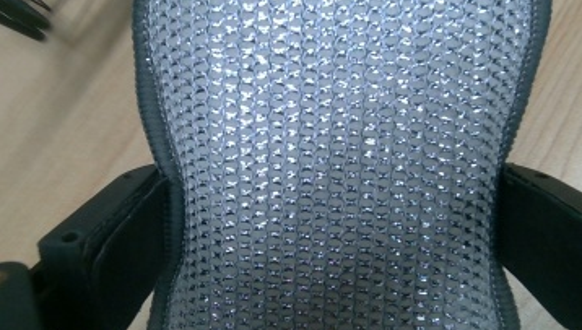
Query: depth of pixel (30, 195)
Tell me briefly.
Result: Roughly 13.0 cm.
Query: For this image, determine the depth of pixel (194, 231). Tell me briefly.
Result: Around 8.1 cm.
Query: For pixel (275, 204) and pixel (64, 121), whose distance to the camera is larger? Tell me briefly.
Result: Pixel (64, 121), I'd say.
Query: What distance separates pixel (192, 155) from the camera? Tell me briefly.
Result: 7.7 cm, roughly.
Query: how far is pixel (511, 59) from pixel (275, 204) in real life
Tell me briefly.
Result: About 5.9 cm apart.
